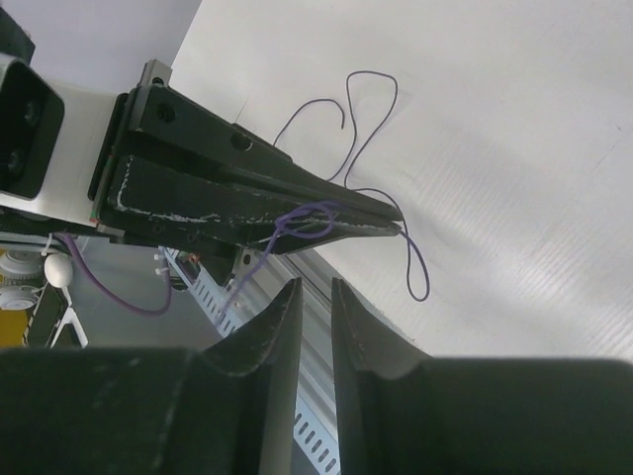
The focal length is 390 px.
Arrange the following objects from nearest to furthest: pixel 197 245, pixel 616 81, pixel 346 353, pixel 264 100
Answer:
pixel 346 353 < pixel 197 245 < pixel 616 81 < pixel 264 100

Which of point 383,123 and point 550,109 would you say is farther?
point 383,123

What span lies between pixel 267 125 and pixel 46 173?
34.9 cm

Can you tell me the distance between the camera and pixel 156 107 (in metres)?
0.153

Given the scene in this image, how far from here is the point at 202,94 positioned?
56.5cm

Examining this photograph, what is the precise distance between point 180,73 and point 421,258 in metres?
0.492

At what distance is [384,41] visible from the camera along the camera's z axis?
0.393 metres

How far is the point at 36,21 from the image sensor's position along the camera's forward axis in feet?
1.752

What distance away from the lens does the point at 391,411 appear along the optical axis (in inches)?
1.72

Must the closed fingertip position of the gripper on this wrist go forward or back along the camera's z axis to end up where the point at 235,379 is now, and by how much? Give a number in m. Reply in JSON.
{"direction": "back", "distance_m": 0.106}

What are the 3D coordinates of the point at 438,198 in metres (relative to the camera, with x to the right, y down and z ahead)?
(0.108, -0.039, 0.343)

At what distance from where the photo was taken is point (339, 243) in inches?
15.62

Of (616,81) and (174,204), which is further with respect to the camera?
(616,81)

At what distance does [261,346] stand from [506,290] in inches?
10.89

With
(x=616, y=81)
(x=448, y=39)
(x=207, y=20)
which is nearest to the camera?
(x=616, y=81)

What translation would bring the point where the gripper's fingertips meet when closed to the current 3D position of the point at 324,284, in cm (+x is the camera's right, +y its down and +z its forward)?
(0.9, 2.6, 25.2)

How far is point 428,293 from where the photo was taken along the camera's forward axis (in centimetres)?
33.9

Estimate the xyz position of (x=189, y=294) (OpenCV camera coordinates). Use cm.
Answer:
(-17.5, 7.0, 52.5)

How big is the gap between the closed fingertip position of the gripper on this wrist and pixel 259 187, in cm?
5.4

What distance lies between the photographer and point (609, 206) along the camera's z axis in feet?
0.892

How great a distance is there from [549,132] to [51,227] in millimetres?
341

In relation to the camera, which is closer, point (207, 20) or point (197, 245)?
point (197, 245)

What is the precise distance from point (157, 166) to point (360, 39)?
0.336 meters

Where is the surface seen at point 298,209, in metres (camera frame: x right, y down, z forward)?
(-0.009, -0.015, 0.173)

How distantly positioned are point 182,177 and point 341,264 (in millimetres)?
252

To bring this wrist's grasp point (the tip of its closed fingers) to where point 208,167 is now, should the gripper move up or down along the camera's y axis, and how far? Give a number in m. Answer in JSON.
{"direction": "up", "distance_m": 0.050}

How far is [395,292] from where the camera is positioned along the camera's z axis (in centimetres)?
35.7
